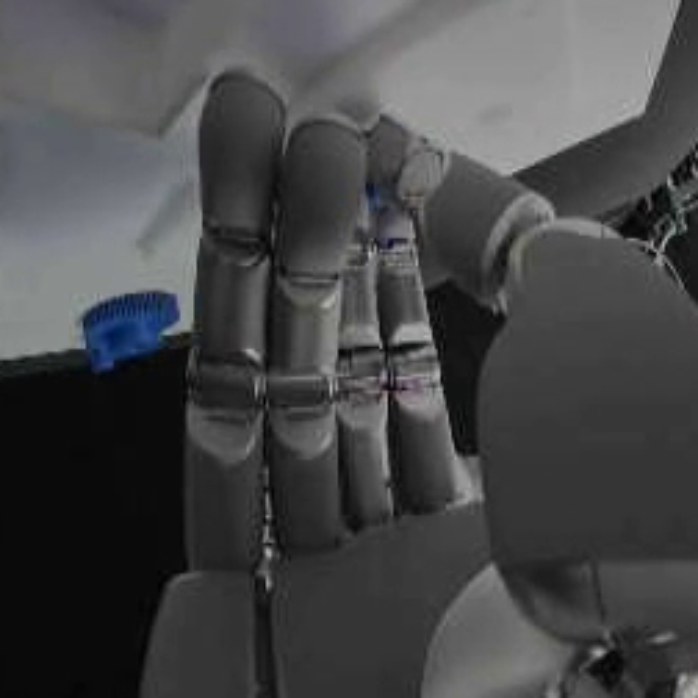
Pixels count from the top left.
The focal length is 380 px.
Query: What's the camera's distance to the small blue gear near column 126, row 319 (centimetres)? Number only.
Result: 20.4
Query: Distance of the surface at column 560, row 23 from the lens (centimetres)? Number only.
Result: 8.3
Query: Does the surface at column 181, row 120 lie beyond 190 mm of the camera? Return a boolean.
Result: False
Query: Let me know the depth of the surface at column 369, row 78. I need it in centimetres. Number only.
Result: 9.5
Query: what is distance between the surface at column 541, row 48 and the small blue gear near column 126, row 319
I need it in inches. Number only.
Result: 9.1
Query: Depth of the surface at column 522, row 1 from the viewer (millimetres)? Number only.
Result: 74
